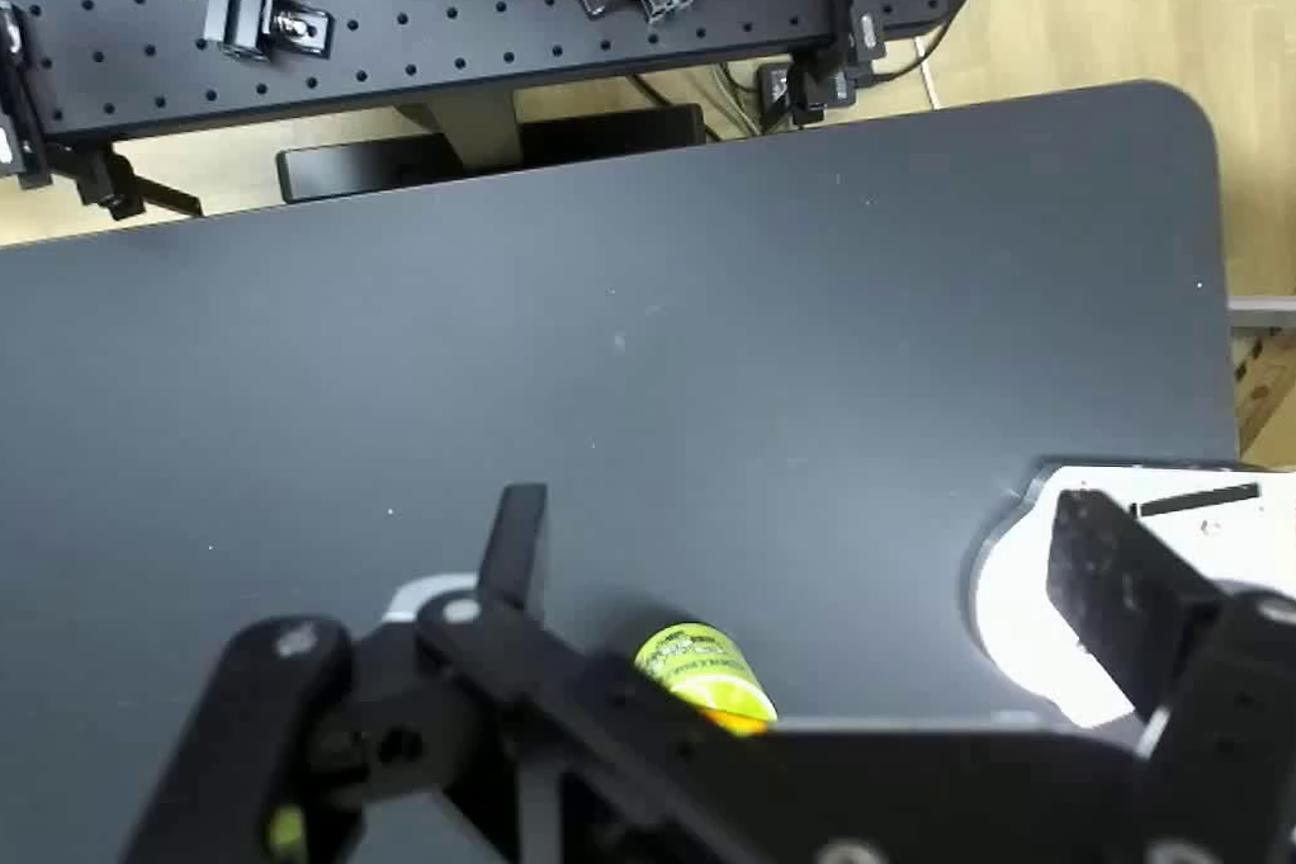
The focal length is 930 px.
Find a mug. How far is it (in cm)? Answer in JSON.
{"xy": [699, 660], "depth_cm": 57.2}
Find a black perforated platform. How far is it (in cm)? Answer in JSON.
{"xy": [422, 26], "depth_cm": 55.8}
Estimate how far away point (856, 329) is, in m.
0.637
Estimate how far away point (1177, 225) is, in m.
0.646
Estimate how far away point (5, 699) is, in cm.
62.0
